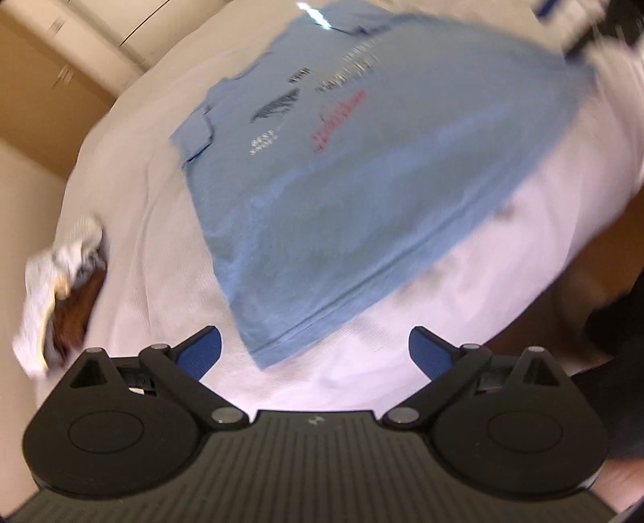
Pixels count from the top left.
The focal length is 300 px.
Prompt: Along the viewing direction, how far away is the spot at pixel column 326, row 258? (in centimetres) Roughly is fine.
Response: Around 24 centimetres

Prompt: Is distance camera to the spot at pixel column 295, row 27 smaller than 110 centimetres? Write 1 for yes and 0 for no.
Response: 1

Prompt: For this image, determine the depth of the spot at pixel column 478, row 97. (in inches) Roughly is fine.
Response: Around 9 inches

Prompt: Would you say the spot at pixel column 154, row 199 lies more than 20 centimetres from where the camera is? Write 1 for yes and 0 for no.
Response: 1

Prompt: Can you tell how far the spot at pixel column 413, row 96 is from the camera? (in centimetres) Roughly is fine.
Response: Around 26 centimetres

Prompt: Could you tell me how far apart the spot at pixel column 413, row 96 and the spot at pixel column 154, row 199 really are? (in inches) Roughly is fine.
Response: Around 17 inches

